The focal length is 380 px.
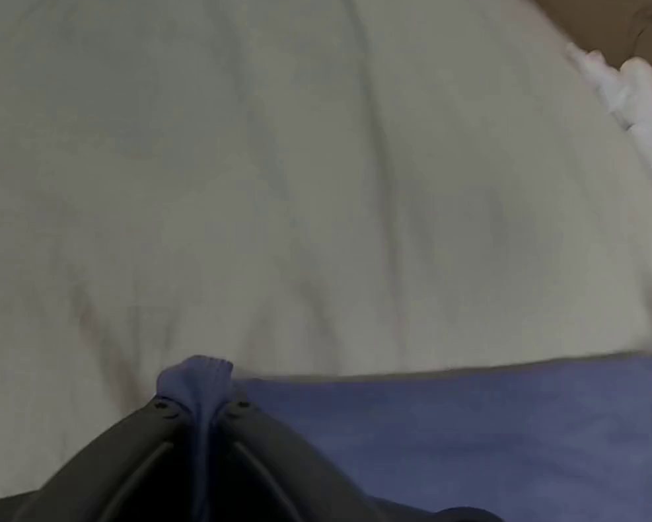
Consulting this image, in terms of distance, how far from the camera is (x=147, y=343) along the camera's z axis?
0.444ft

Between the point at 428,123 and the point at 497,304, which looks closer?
the point at 497,304

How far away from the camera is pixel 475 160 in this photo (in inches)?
9.73

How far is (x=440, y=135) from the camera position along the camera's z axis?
24.7 cm

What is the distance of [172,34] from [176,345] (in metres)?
0.22

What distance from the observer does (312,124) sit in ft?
0.70

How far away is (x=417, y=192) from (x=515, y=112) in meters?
0.17

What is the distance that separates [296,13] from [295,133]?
0.490 feet

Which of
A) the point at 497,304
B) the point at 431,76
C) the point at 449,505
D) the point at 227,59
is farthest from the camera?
the point at 431,76

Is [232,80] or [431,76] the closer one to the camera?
[232,80]

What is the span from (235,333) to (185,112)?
12.8cm

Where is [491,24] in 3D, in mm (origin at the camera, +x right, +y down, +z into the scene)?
(235, -283, 402)

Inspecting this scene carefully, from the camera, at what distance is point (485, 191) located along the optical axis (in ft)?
0.78

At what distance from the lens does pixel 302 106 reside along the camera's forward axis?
21.9 centimetres

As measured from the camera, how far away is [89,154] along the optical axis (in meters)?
0.16

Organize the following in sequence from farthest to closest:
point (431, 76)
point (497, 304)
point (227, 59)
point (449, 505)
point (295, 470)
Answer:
point (431, 76), point (227, 59), point (497, 304), point (449, 505), point (295, 470)

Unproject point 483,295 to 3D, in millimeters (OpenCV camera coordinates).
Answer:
(87, 20, 200)

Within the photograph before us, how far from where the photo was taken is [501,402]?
0.590 ft

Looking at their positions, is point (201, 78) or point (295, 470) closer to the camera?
point (295, 470)

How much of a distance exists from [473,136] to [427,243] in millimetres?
114

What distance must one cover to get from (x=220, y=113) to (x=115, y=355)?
0.471 ft

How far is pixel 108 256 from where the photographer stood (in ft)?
0.47

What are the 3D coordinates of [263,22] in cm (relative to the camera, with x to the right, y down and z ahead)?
(-3.8, -18.6, 25.4)
